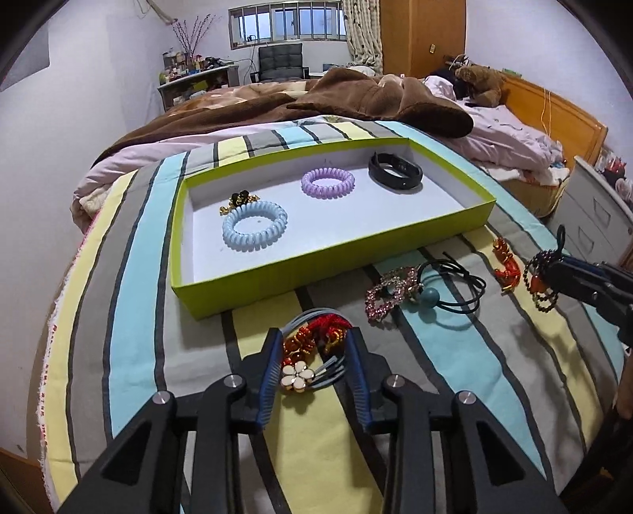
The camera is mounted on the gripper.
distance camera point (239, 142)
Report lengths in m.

0.335

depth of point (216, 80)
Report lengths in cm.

170.8

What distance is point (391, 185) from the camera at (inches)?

9.2

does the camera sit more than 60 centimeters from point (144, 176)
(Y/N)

N.

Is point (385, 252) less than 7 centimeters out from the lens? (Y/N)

N.

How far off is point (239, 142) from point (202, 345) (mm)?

326

